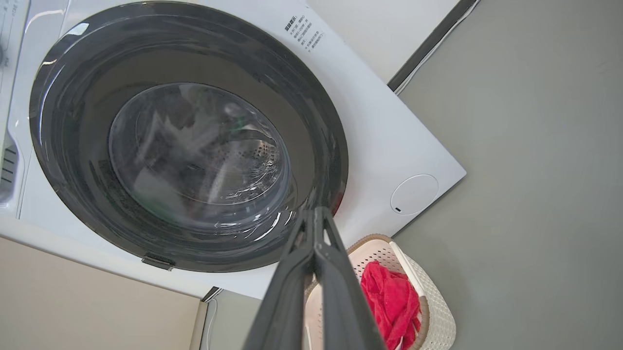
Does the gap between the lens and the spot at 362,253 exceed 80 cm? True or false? false
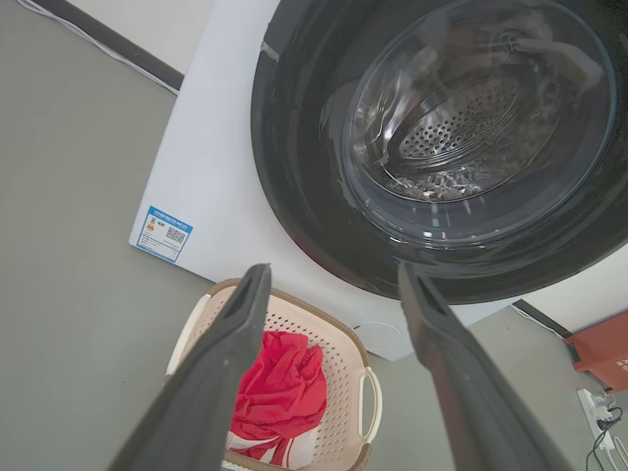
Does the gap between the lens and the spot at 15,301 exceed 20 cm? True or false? true
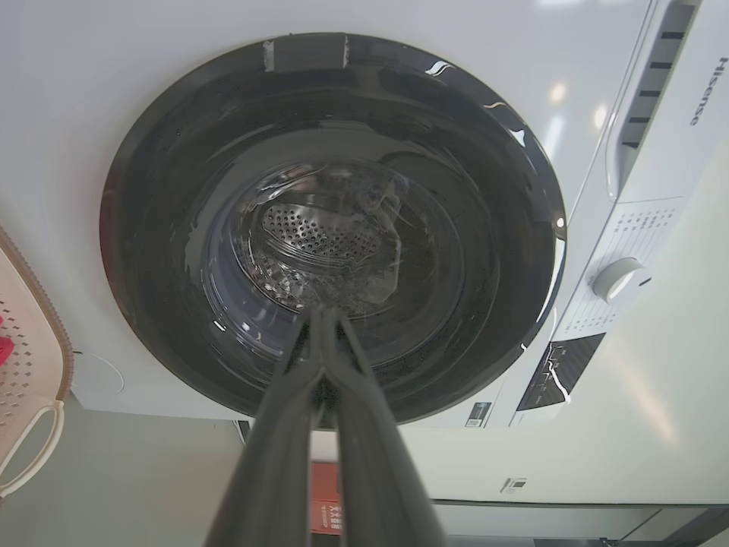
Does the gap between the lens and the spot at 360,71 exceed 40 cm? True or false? false
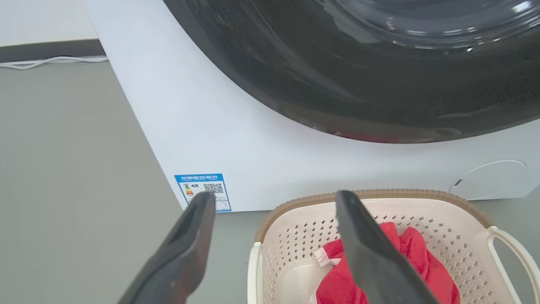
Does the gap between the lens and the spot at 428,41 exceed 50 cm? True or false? false
